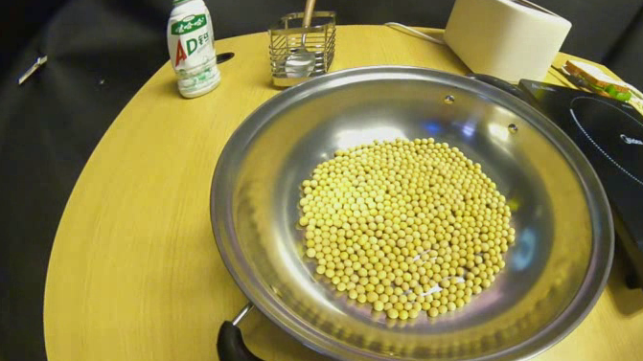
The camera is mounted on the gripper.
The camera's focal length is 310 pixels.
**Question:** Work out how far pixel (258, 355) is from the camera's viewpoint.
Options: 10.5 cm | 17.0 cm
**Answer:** 17.0 cm

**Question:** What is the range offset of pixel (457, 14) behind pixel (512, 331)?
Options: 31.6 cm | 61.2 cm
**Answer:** 31.6 cm

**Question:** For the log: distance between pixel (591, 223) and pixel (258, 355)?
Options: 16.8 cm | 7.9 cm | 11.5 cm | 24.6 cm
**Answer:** 24.6 cm

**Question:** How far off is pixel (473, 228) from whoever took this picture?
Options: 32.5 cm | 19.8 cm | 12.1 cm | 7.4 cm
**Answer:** 19.8 cm

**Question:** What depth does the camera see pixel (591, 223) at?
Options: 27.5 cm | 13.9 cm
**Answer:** 13.9 cm

